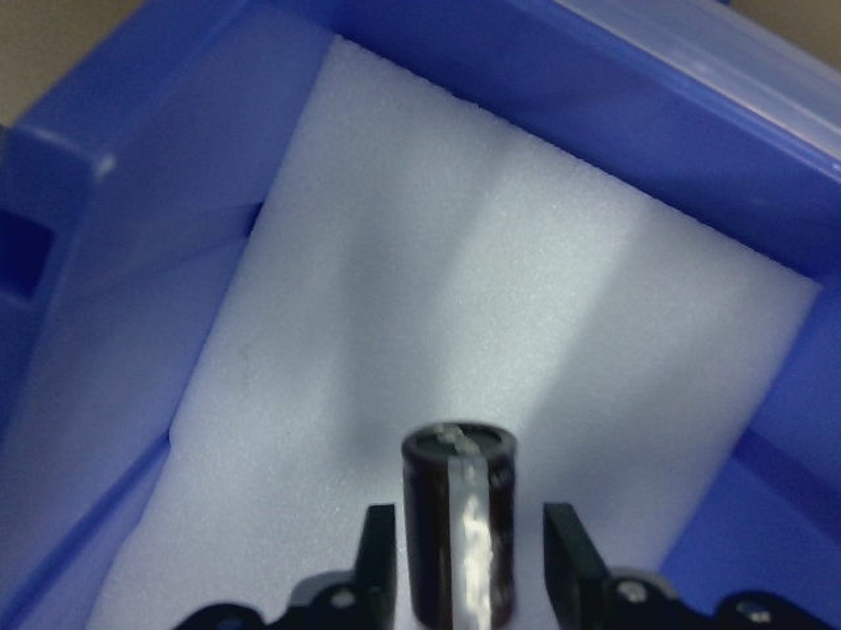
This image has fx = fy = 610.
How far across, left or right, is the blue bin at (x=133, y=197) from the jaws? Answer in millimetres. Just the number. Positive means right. -64
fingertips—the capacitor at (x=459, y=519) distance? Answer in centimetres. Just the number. 1.0
